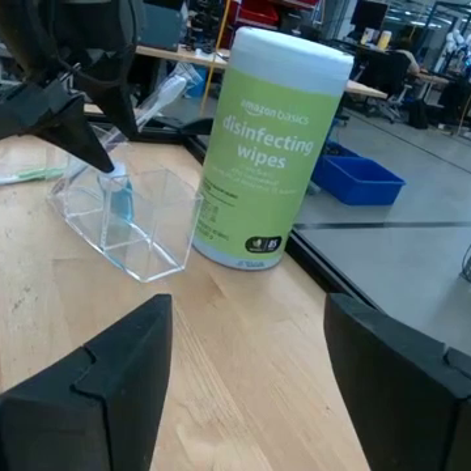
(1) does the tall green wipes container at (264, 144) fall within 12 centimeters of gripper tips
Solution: No
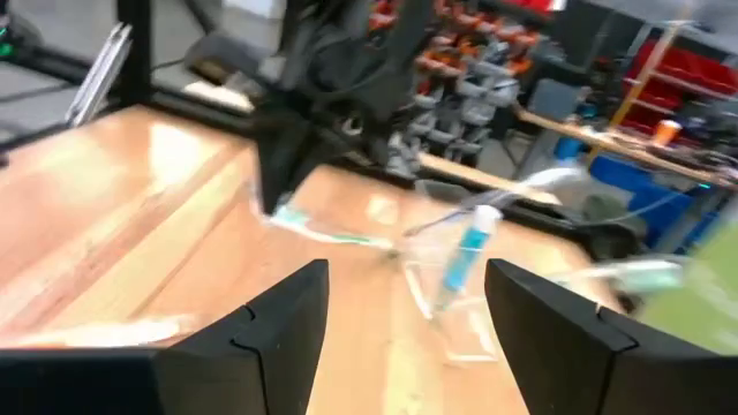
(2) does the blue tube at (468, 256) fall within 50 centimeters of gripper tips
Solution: Yes
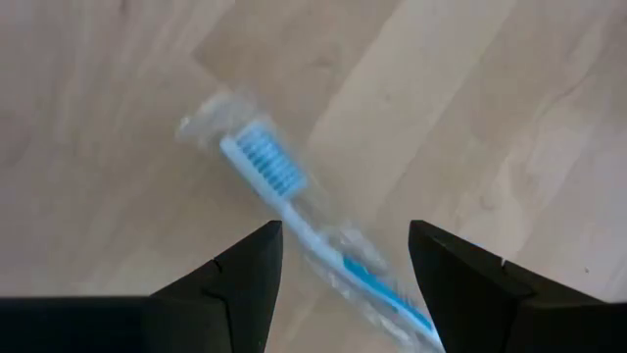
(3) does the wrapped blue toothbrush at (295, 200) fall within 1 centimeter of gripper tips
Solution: No
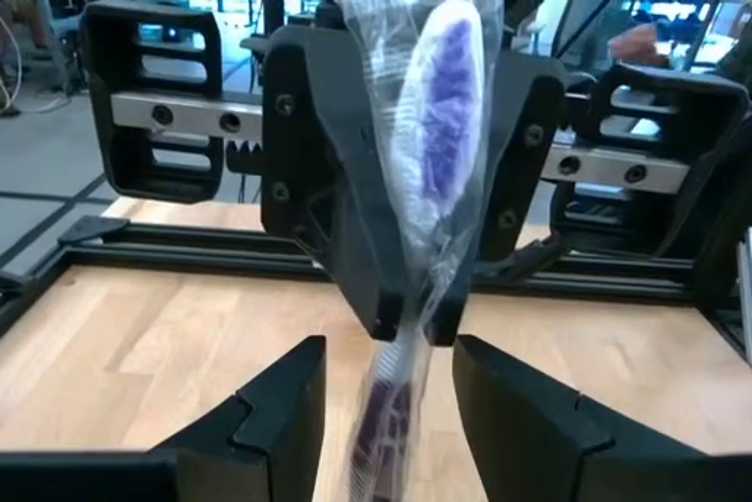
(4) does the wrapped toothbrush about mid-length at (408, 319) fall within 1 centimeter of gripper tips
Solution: No
